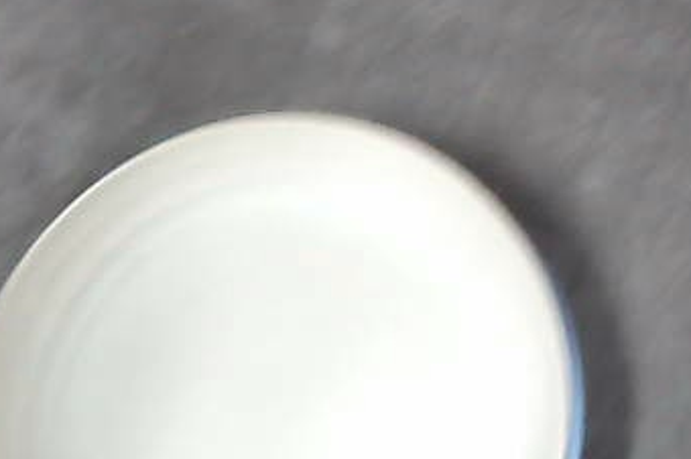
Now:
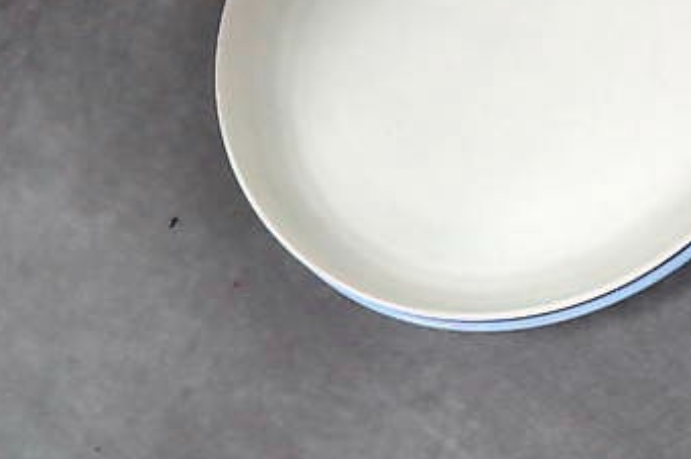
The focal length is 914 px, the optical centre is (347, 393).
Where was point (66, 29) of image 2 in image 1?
out of view
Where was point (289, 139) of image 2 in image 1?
out of view
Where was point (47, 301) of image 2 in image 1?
out of view
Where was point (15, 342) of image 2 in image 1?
out of view
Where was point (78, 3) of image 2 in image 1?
out of view
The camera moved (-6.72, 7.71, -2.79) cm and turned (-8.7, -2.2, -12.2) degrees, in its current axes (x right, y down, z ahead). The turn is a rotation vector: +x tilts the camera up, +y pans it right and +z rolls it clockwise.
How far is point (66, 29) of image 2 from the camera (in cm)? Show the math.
Same point in image 1: out of view, so can't triangulate
Depth by eye ≈ 43.1 cm
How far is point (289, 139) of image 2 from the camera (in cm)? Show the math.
Same point in image 1: out of view, so can't triangulate
Depth by eye ≈ 36.1 cm
